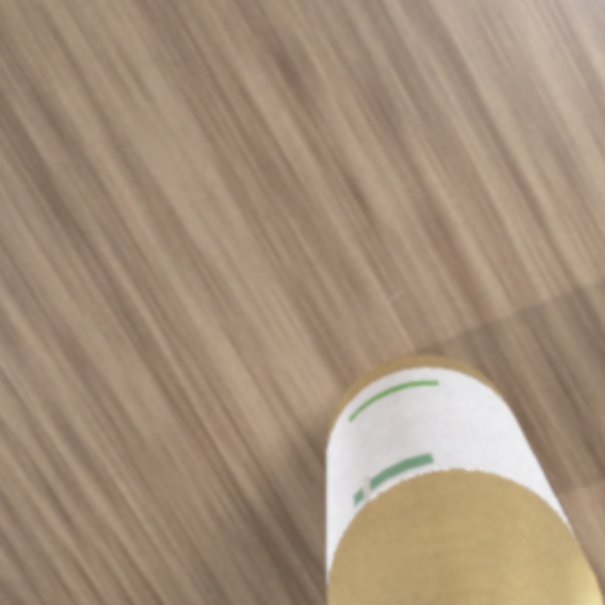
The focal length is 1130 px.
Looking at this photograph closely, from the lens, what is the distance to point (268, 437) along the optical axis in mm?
342

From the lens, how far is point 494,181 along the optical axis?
1.063 feet

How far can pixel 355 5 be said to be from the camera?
31.4 centimetres

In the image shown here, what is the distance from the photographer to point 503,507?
0.227 meters

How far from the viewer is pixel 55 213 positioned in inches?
12.93

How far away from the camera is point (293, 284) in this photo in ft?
1.088

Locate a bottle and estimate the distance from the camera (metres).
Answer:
(460, 599), 0.209 metres
